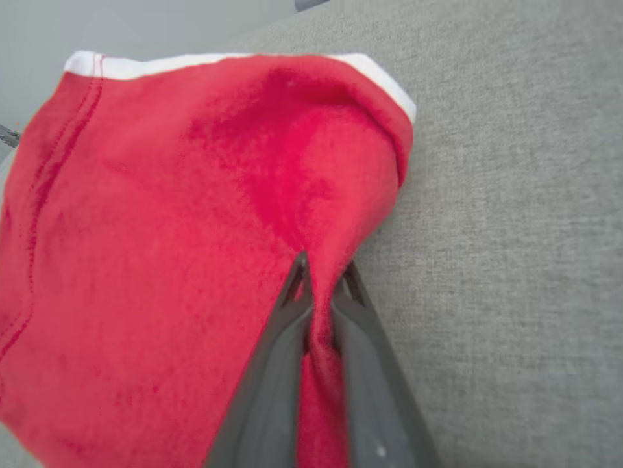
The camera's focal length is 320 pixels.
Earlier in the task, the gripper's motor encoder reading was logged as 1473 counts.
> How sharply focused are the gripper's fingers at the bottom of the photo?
They appear blurred.
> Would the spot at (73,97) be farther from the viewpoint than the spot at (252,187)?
yes
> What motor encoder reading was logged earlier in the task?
The logged motor encoder reading was 1473 counts.
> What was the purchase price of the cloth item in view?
The photo cannot show that.
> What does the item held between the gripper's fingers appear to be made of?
Soft woven or knitted fabric.
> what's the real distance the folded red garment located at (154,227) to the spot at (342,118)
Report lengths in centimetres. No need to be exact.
roughly 9cm
